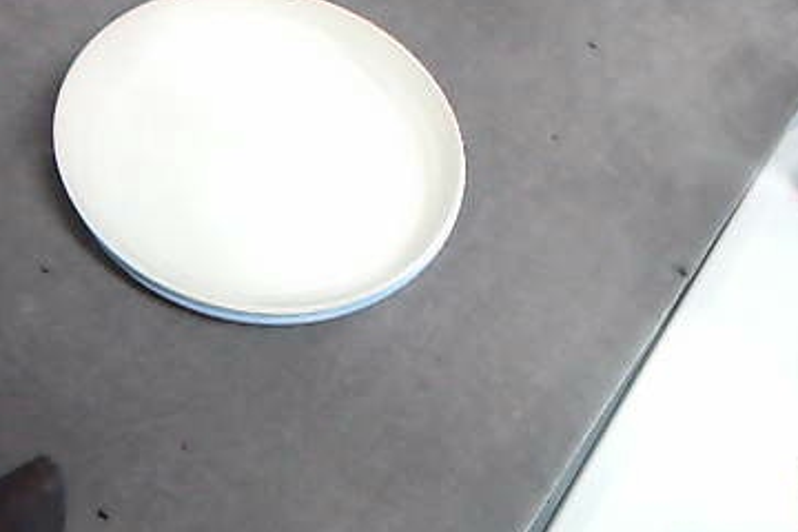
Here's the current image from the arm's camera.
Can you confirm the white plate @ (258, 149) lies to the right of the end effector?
no
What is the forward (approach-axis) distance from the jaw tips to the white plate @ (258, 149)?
In the pointing direction, the distance still to close between the jaws and the white plate @ (258, 149) is 407 millimeters.
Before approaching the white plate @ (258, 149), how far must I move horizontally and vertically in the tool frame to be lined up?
To line the gripper up with the white plate @ (258, 149) in its own frame, it should move 97 millimeters to the left and 70 millimeters down.
